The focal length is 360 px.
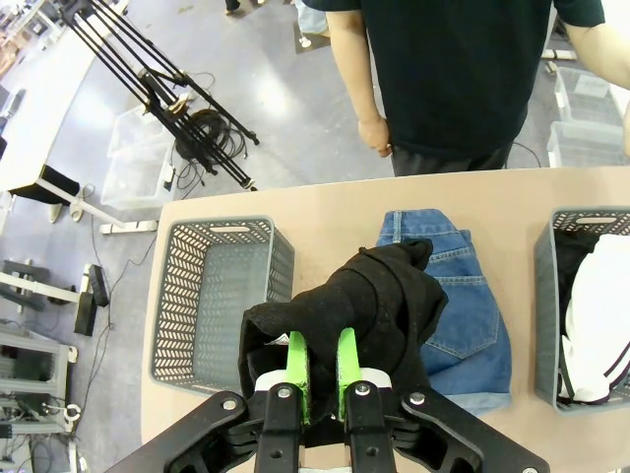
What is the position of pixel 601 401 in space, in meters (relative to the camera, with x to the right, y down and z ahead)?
(0.421, 0.238, 0.356)

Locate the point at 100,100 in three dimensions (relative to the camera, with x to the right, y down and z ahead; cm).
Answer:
(-194.7, -126.4, 267.3)

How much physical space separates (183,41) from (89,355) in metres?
2.473

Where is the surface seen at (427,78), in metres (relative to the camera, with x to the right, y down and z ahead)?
(0.199, -0.281, 0.560)

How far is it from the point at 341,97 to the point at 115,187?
4.951ft

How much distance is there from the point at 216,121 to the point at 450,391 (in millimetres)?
1985

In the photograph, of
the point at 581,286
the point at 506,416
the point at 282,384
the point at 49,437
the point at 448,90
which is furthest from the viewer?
the point at 49,437

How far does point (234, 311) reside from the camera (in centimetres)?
67.8

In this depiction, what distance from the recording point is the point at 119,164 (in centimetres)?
208.6

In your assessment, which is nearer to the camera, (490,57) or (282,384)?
(282,384)

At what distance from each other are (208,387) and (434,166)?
26.98 inches

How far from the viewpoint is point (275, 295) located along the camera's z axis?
0.573 m

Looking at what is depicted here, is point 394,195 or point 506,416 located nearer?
point 506,416

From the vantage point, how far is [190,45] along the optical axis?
2456 mm

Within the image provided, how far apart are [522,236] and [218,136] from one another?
182.0 cm

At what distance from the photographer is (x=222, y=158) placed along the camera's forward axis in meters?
1.595

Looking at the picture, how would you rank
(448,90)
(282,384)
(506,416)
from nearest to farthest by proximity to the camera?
(282,384)
(506,416)
(448,90)

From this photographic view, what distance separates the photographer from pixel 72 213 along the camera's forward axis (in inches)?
87.83

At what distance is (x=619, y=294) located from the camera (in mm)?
361

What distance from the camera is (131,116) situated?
2.192 meters

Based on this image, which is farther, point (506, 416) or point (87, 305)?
point (87, 305)

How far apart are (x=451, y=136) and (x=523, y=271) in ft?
1.038

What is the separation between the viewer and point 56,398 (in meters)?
1.720
